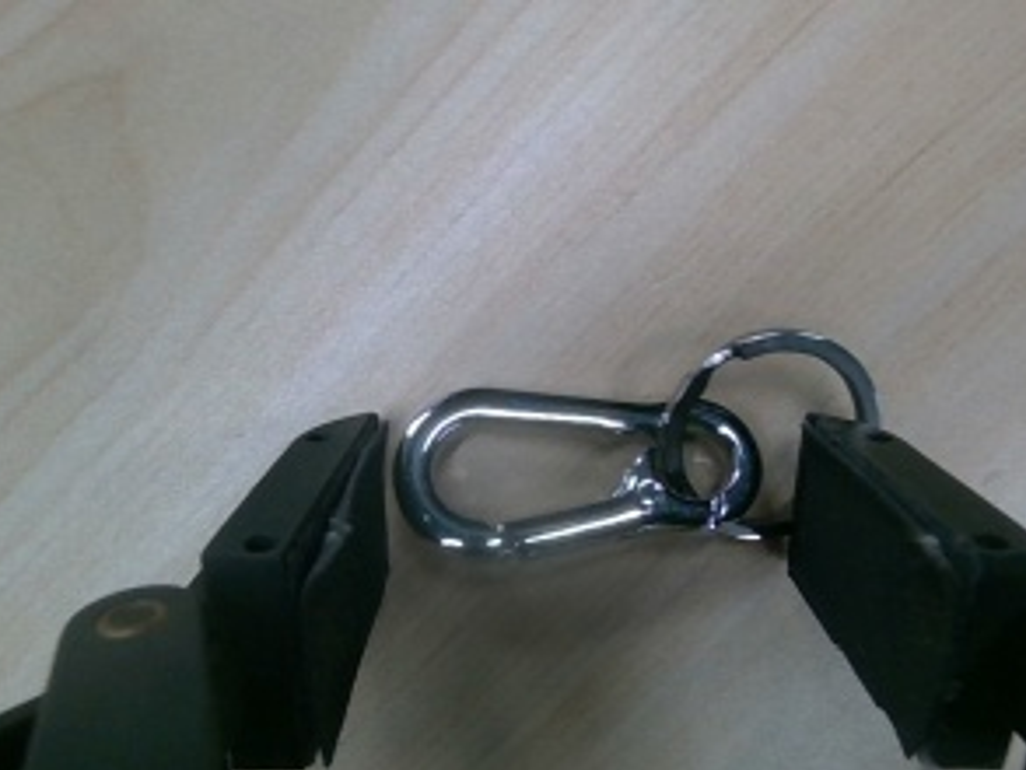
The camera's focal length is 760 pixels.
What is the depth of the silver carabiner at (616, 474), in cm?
10.7
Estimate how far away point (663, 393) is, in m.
0.110
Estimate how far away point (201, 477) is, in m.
0.107
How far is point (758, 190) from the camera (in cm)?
11.1
